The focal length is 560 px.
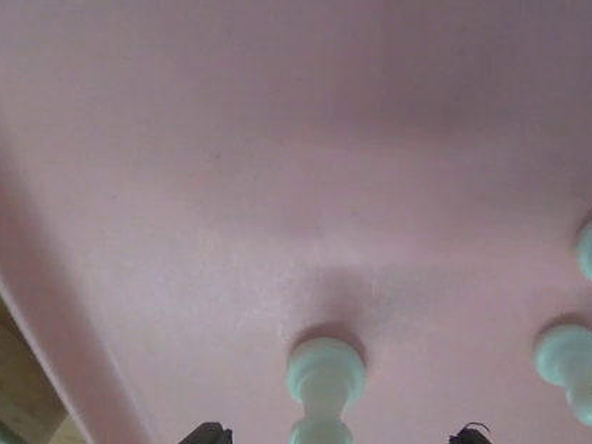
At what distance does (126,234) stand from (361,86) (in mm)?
63

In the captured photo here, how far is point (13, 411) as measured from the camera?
0.451 feet

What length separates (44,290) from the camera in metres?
0.13

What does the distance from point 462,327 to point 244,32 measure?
0.265 feet

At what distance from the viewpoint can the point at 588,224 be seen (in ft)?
0.37

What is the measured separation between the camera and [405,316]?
5.11 inches

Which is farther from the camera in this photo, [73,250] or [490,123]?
[73,250]

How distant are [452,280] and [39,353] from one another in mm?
97

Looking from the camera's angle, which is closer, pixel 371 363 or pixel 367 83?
pixel 367 83

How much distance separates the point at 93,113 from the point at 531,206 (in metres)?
0.09

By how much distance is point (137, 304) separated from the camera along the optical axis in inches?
5.44

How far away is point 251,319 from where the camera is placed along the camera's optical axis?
13.6cm

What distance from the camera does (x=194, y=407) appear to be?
0.15m

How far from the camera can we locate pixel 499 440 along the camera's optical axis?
0.14 m

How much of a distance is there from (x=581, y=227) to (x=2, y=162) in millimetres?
126

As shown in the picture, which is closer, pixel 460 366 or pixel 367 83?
pixel 367 83

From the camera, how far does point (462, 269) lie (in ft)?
0.40

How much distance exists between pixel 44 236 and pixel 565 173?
0.12 metres

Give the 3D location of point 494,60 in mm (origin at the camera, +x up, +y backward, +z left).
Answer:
(31, -106, -38)

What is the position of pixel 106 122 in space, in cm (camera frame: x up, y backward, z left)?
(2.1, -12.1, 3.9)

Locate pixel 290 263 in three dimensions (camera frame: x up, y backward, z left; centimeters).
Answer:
(-1.0, -12.8, 0.1)
